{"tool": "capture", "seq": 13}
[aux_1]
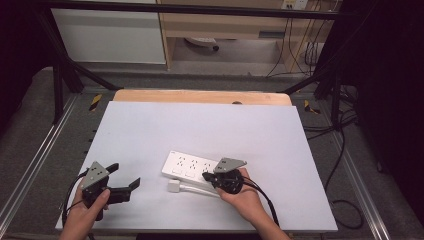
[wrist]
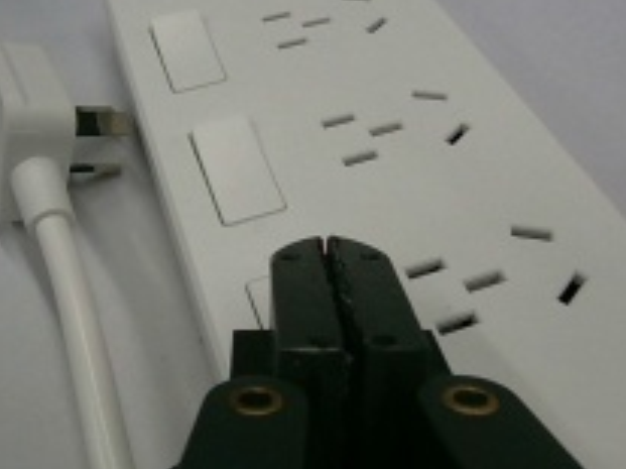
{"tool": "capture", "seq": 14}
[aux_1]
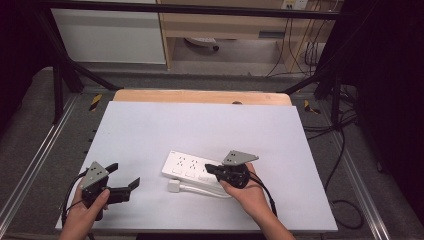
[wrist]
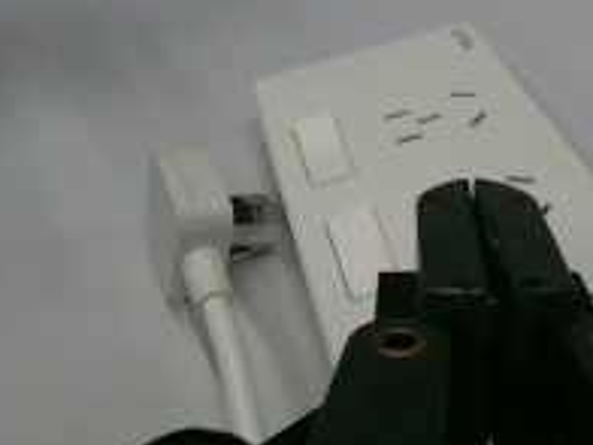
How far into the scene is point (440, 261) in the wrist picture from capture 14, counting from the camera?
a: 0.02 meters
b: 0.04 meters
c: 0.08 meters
c: 0.08 meters
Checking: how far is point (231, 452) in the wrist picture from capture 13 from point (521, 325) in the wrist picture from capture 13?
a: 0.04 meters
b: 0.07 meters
b: 0.07 meters
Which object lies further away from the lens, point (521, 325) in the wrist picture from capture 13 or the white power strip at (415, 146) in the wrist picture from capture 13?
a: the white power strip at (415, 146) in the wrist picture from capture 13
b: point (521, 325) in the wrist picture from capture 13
a: the white power strip at (415, 146) in the wrist picture from capture 13
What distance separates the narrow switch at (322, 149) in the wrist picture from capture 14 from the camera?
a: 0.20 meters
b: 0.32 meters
a: 0.20 meters
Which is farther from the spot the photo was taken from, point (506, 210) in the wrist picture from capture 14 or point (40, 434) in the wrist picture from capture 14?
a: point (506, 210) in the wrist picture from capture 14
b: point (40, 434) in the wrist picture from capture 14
b: point (40, 434) in the wrist picture from capture 14
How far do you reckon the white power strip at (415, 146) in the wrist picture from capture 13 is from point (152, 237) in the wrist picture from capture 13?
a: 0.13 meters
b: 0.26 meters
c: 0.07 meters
c: 0.07 meters
